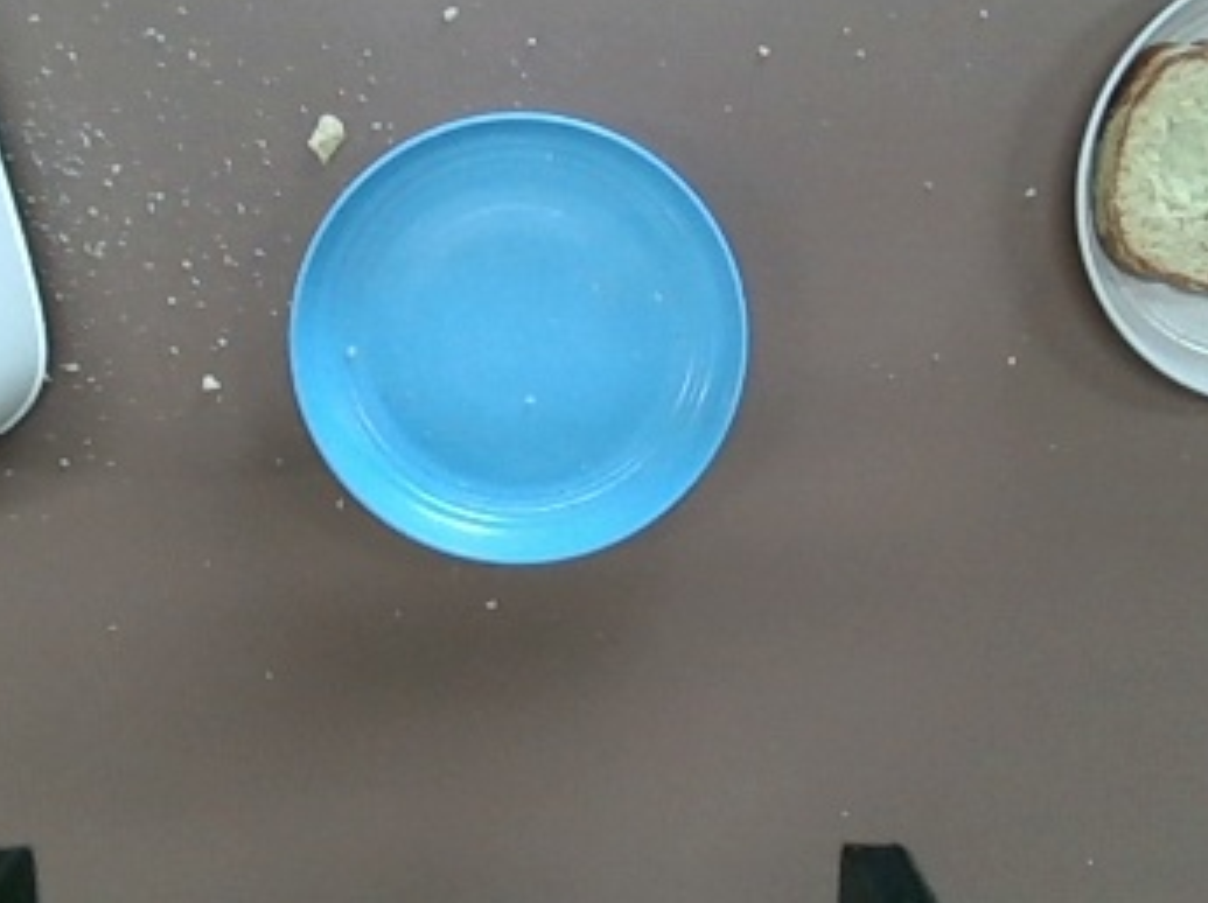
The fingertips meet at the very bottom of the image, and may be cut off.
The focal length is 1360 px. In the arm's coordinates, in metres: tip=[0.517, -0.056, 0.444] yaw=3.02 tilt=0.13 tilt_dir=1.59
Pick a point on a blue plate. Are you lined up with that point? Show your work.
Blue plate: at (523, 337)
Where the gripper would land: (489, 291)
Offset right in the picture: about 0.015 m
Offset up in the picture: about -0.021 m
Picture right, in the arm's axes = (cos(yaw), sin(yaw)) = (cos(3.02), sin(3.02)) = (-0.993, 0.121)
Picture up, in the arm's axes = (-sin(yaw), cos(yaw)) = (-0.121, -0.993)
Move = offset right * picture right + offset up * picture up = 0.015 * (-0.993, 0.121) + (-0.021) * (-0.121, -0.993) = (-0.012, 0.023) m
Target = tip + move = (0.517, -0.056) + (-0.012, 0.023) = (0.505, -0.033) m
Length of the move = sqrt((-0.012)^2 + 0.023^2) = 0.026 m
Lined up (within 0.02 m)? 0.026 >= 0.02, so no
